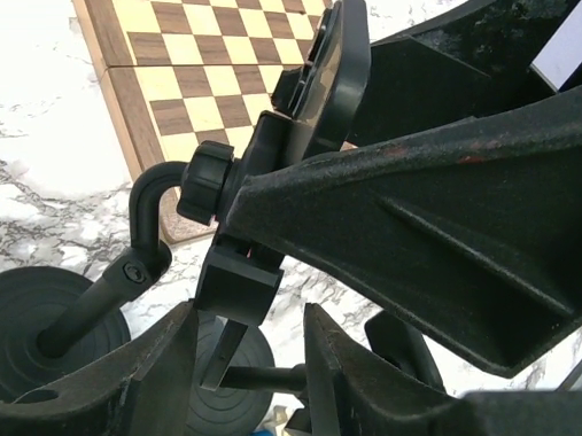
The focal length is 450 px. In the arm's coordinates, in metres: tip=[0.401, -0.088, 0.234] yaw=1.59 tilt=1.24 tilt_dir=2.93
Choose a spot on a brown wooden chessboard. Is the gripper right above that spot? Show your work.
Brown wooden chessboard: pixel (191, 52)
Going straight down, the gripper lands at: (250, 314)
Error right in the image ≈ 0.044 m (measured parallel to the ground, though from here the point appears left of the landing spot)
Error up in the image ≈ 0.258 m
Image right, in the arm's axes = (cos(yaw), sin(yaw)) = (cos(1.59), sin(1.59)) = (-0.019, 1.000)
Image up, in the arm's axes = (-sin(yaw), cos(yaw)) = (-1.000, -0.019)
Move = error right × image right + error up × image up = 0.044 × (-0.019, 1.000) + 0.258 × (-1.000, -0.019) = (-0.259, 0.039) m
Goal = tip + move = (0.401, -0.088) + (-0.259, 0.039) = (0.142, -0.049) m
Distance to move = √((-0.259)² + 0.039²) = 0.262 m
Lined up (within 0.02 m)? 0.262 ≥ 0.02, so no
